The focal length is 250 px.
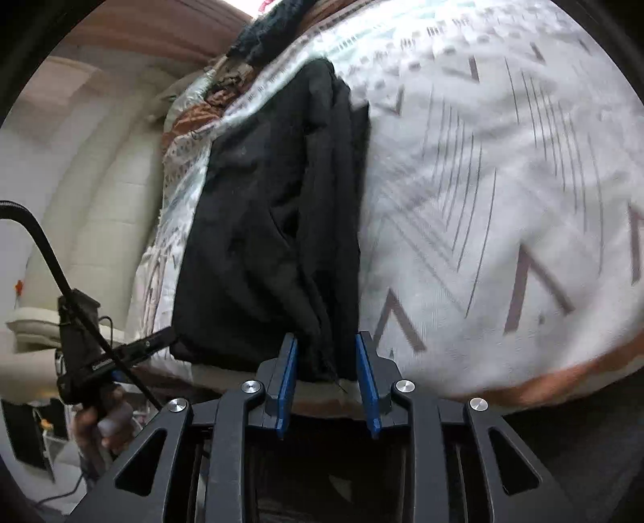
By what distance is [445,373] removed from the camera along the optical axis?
10.3 cm

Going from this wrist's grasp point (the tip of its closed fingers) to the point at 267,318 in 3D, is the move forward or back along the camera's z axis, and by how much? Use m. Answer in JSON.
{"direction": "forward", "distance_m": 0.032}

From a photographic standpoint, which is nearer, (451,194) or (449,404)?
(449,404)

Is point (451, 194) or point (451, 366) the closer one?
point (451, 366)

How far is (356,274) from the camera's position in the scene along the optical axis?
0.144 m

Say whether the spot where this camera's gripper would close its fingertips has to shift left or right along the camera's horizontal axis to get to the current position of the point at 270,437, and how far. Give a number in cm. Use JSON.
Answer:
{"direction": "left", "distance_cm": 1.9}

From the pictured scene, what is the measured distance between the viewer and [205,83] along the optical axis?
2.546ft

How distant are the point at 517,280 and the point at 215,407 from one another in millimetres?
137

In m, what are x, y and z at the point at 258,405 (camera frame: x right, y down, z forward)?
(-0.023, 0.044, 0.075)

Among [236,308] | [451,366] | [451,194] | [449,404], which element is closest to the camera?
[449,404]

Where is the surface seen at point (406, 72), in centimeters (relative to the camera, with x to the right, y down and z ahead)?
(8.2, -20.5, 17.7)

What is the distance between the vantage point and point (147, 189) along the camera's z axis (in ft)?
3.100

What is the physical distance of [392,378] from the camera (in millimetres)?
84

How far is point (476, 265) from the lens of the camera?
0.107 metres

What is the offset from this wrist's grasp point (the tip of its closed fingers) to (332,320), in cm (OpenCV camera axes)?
(0.3, -1.1, 1.3)

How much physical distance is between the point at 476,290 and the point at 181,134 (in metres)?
1.126

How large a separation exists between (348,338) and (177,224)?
2.172 feet

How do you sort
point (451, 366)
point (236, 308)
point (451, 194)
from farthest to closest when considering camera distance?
point (236, 308)
point (451, 194)
point (451, 366)

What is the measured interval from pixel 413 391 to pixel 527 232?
9.4 centimetres

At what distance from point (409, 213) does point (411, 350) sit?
80mm

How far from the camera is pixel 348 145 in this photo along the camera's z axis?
0.164 metres

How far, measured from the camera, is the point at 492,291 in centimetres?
9.9

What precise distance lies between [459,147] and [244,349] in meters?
0.203

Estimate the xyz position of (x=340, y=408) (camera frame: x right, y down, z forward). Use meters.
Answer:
(0.010, 0.082, 0.140)

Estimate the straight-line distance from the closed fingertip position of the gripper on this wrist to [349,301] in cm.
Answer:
2.8

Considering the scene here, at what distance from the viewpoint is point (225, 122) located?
593mm

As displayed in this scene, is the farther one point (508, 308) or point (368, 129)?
point (368, 129)
